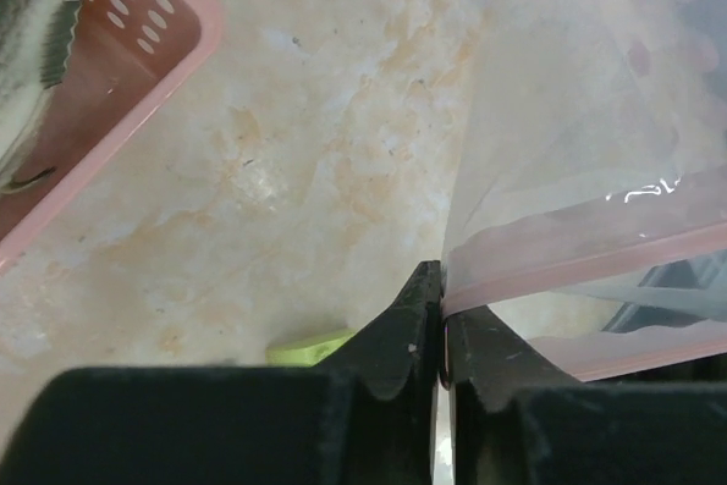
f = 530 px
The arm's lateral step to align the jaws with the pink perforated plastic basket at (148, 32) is one hundred twenty millimetres to the left.
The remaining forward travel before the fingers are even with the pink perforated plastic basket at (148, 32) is one hundred thirteen millimetres.
